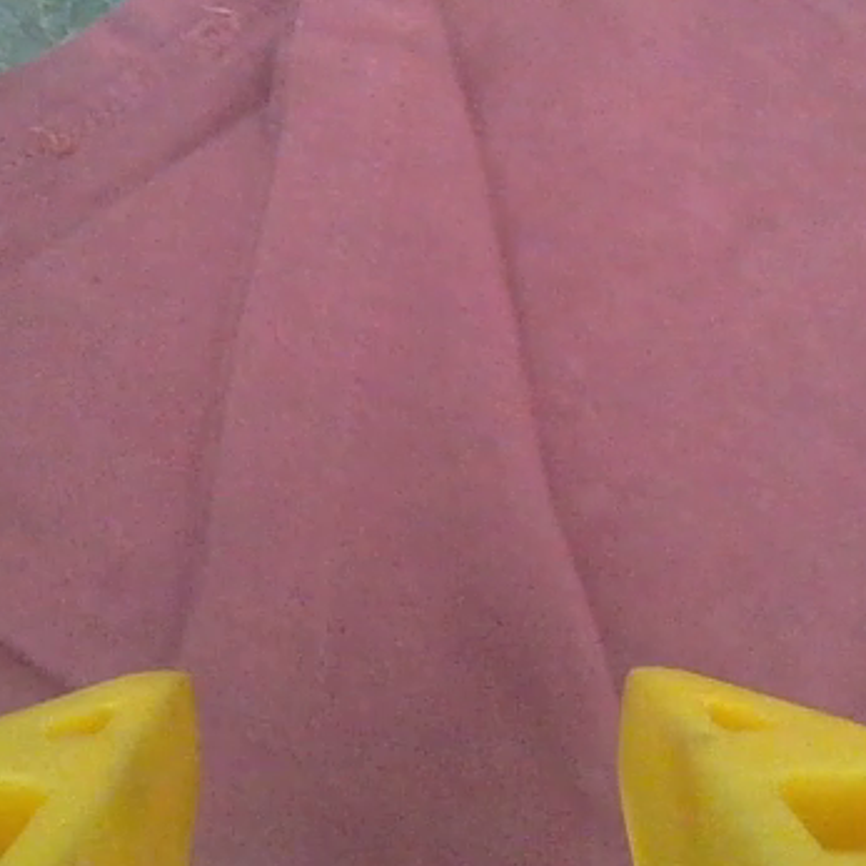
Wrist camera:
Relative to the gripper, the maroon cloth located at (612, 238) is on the right.
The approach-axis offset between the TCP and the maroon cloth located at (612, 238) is 0.10 m.
